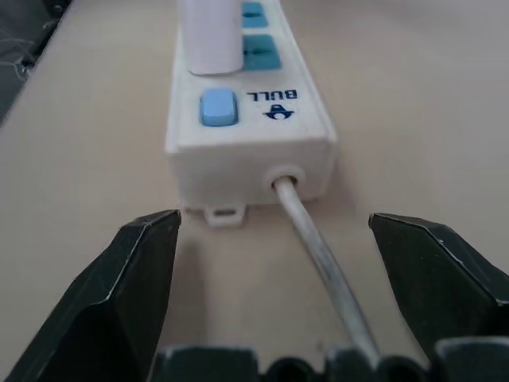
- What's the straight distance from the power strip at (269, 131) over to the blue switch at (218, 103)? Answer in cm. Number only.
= 2
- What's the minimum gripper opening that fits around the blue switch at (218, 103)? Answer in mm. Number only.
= 12
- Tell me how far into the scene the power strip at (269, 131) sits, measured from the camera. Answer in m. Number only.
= 0.10
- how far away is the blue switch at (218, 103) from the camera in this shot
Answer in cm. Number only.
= 10
